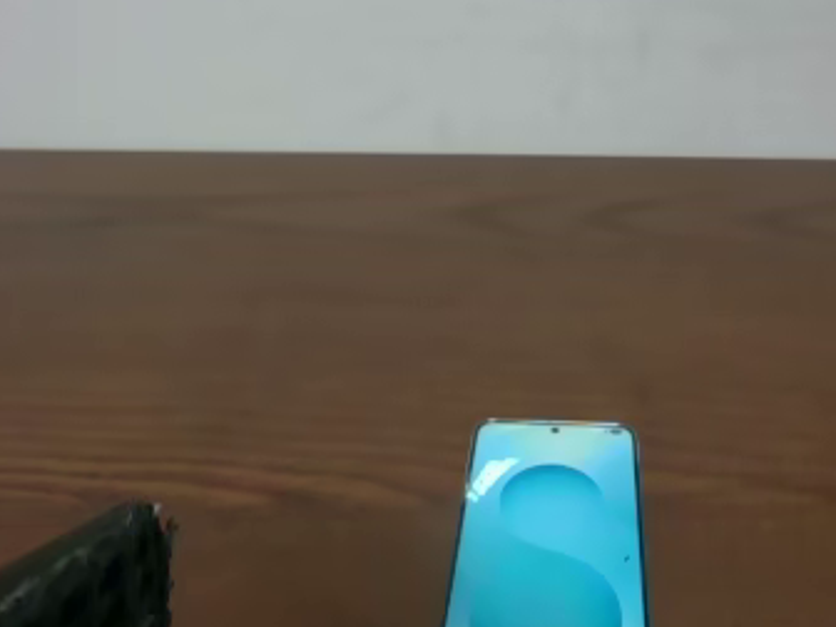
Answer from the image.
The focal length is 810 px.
Input: Please give the horizontal and the vertical move that line up the jaws with the phone at (543, 625).
A) 0.4 cm right / 15.0 cm down
B) 0.4 cm right / 15.0 cm up
Output: A)
Input: Camera distance of the phone at (543, 625)?
A) 43.9 cm
B) 16.0 cm
C) 26.5 cm
Output: C)
